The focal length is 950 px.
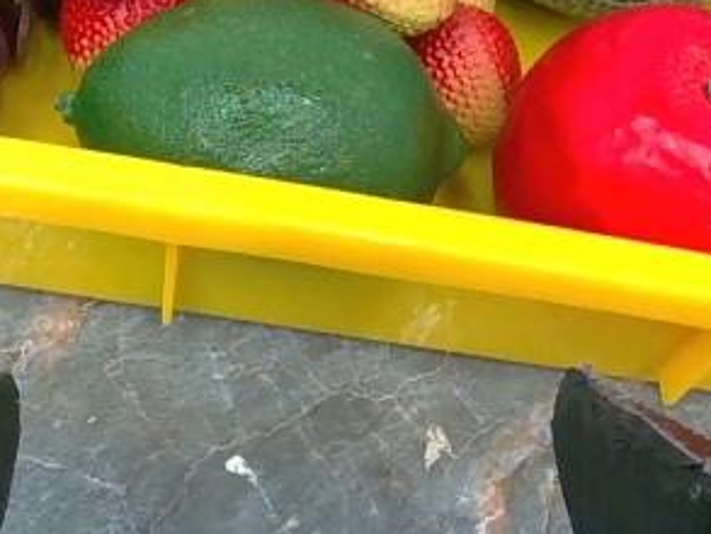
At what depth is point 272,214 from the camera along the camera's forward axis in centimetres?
17.9

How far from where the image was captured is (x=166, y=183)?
0.18 meters

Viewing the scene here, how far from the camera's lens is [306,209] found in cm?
18.1

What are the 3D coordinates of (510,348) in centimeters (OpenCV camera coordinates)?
(3.8, 2.0, 23.6)

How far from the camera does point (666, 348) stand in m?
0.23

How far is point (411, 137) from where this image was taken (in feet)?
0.68

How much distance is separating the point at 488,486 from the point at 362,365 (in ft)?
0.14

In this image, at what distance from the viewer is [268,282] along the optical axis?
0.21 meters

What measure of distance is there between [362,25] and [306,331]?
0.08 meters

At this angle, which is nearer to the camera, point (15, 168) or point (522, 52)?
point (15, 168)

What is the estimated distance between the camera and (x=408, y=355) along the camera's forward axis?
242 millimetres

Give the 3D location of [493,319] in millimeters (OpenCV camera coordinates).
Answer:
(31, 12, 220)

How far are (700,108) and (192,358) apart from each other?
0.13 meters

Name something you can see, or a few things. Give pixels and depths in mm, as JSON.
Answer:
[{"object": "yellow plastic fruit tray", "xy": [256, 222], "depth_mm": 178}]

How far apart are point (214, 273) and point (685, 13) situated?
0.405 feet

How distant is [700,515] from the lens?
0.327 ft

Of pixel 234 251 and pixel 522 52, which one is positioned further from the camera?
pixel 522 52

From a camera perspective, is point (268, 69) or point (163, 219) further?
point (268, 69)
